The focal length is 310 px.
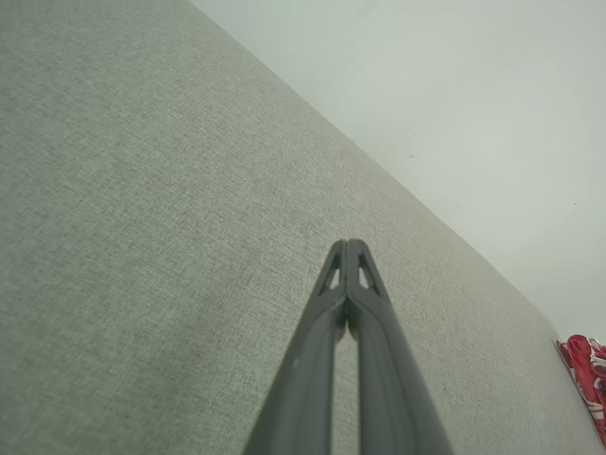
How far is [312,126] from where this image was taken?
348 mm

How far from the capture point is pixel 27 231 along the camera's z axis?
0.133 meters

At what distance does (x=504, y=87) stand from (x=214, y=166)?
59.6 centimetres

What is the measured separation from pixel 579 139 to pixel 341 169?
0.598 meters

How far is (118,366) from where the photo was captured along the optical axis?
125mm

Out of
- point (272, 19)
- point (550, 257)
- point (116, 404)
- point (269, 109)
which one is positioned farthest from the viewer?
point (550, 257)

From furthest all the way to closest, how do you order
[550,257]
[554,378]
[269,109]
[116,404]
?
[550,257]
[554,378]
[269,109]
[116,404]

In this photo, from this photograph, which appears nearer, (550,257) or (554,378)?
(554,378)

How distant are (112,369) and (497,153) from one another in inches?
28.43

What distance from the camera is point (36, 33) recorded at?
19.3 cm

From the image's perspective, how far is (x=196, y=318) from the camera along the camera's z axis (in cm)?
15.1

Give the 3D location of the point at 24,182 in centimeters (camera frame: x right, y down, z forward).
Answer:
(-12.0, -2.0, 14.2)

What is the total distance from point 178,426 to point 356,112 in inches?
24.01

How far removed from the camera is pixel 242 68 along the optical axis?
33.1 centimetres

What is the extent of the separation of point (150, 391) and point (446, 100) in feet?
2.123

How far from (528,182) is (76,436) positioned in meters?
0.803

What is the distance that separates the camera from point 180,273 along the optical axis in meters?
0.158

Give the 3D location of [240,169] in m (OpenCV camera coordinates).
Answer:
(-0.043, -0.041, 0.222)

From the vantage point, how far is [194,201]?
18.6 centimetres

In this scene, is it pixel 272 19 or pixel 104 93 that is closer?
pixel 104 93

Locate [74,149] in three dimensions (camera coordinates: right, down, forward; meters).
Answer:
(-0.113, -0.039, 0.163)

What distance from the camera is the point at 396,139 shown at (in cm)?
63.5

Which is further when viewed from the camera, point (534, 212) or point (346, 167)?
point (534, 212)
